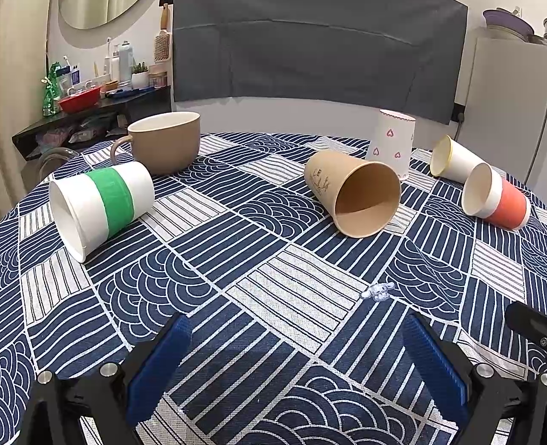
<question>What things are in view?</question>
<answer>Several cups, a mug with a handle, a patterned tablecloth, a small crumpled item, a dark hanging sheet, a cluttered shelf and gripper fingers are in view.</answer>
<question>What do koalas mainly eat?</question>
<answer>Koalas mainly eat eucalyptus leaves.</answer>
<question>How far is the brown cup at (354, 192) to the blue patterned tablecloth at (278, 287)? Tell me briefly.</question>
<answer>5.4 inches or so.</answer>
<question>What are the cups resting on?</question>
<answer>On the patterned tablecloth</answer>
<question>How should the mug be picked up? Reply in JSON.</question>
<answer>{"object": "mug", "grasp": "handle or rim", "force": "gentle", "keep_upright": true}</answer>
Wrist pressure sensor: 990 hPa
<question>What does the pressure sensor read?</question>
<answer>The wrist pressure sensor reads 990 hPa.</answer>
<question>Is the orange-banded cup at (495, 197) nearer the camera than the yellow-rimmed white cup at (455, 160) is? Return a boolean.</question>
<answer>True</answer>
